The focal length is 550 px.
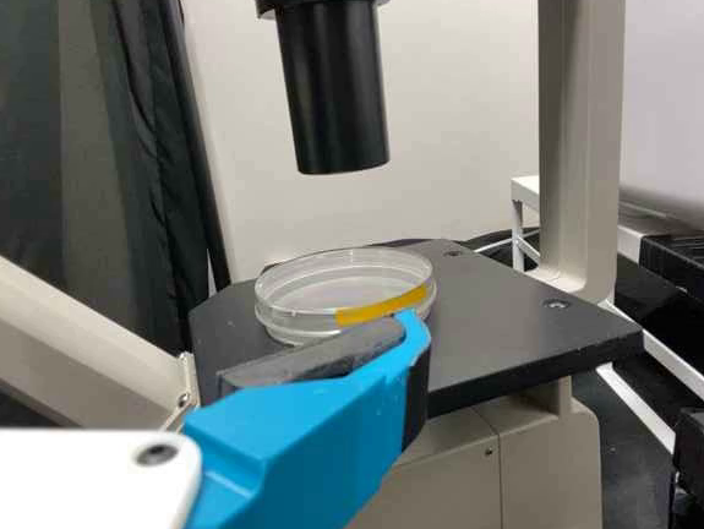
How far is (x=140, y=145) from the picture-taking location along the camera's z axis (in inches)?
33.41

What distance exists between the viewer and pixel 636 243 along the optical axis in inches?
16.82

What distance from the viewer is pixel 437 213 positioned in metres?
0.915

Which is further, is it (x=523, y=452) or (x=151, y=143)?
(x=151, y=143)

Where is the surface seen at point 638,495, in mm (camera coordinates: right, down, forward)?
(190, 153, 375)

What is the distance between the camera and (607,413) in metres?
0.462

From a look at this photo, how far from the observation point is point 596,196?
288 millimetres

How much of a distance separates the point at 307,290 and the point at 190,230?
0.704m

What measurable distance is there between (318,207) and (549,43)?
0.641m

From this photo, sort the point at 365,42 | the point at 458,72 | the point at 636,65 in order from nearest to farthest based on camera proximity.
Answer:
the point at 365,42, the point at 636,65, the point at 458,72

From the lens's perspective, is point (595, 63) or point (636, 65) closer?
point (595, 63)

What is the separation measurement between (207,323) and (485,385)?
14.4cm

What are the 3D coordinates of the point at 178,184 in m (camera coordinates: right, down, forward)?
(-0.283, -0.131, 0.890)

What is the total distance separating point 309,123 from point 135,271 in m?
0.631

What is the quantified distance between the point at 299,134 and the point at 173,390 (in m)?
0.119

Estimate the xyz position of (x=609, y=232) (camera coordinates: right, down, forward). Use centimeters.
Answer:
(13.5, -1.7, 29.5)

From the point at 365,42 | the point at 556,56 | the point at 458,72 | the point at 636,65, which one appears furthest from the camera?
the point at 458,72

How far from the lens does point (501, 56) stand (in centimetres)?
85.6

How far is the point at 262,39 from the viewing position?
33.20 inches

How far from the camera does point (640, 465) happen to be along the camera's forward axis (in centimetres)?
40.2

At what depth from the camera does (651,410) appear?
1.515ft

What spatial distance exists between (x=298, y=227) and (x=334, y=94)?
2.315 ft

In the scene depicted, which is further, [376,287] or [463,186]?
[463,186]
